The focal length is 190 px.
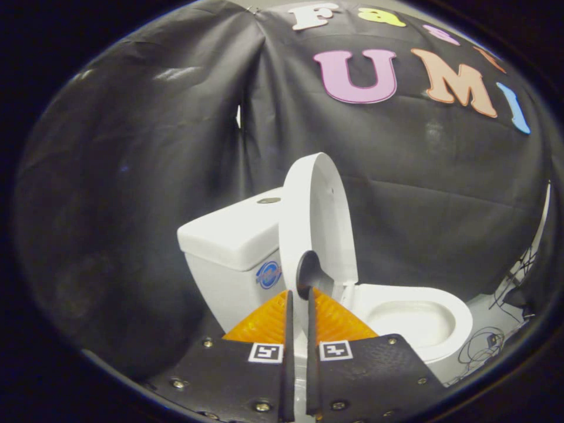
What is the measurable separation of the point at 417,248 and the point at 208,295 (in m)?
0.69

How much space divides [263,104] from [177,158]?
0.41 meters

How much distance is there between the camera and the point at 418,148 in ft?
1.63

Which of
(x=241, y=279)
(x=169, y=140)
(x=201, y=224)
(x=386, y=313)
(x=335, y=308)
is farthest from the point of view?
(x=169, y=140)

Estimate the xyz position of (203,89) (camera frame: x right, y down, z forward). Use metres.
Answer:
(-0.253, -0.430, 0.441)

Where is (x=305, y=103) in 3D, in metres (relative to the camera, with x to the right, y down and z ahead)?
(0.082, -0.492, 0.648)

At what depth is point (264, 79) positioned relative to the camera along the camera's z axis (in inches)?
23.91

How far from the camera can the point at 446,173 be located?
46.5 cm

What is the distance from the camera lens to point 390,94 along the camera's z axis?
1.558 ft

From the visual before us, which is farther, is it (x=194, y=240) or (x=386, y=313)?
(x=386, y=313)

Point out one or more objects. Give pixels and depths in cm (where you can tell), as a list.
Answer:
- toilet lid (316, 223)
- tank (231, 235): 18.7 cm

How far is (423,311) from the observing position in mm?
311

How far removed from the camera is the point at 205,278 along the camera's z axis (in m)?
0.23

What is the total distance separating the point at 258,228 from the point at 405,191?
578 mm

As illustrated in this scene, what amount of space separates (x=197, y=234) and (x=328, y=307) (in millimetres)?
158

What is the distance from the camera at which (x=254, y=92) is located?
61.6 cm

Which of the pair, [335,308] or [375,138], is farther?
[375,138]

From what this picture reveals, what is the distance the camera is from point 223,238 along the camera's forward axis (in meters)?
0.18
